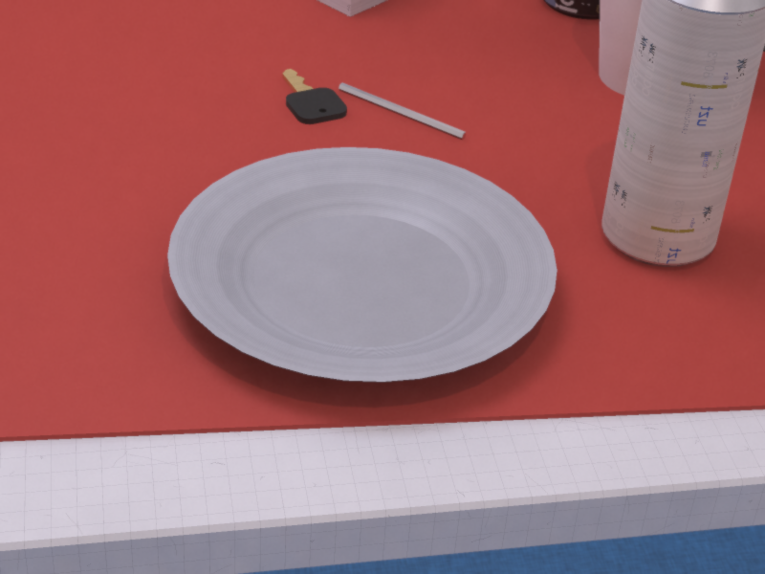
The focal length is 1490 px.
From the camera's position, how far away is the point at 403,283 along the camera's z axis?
646 millimetres

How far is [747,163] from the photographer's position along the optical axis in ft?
2.452

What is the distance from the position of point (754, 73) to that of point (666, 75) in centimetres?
3.9

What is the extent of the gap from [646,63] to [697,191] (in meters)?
0.063

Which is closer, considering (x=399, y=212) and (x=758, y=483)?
(x=758, y=483)

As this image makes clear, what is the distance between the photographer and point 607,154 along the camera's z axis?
2.447 ft

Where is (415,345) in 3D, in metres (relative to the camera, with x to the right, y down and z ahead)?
(0.014, 0.024, 0.609)

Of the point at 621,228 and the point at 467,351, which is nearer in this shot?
the point at 467,351

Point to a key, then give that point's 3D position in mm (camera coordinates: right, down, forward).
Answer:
(313, 101), at (-36, -95, 763)

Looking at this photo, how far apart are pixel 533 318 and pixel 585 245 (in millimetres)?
85

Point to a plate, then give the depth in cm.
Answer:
[361, 264], 65.5 cm

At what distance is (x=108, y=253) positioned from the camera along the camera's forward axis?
65.8 cm

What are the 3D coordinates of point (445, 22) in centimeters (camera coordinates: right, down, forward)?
(3.6, -15.0, 84.6)

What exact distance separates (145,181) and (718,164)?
264 mm

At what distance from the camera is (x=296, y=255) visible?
2.157ft

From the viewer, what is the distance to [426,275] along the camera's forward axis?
651mm

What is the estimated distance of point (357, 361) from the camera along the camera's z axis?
591mm

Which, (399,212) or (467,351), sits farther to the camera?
(399,212)

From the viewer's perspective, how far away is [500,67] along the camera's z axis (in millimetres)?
809
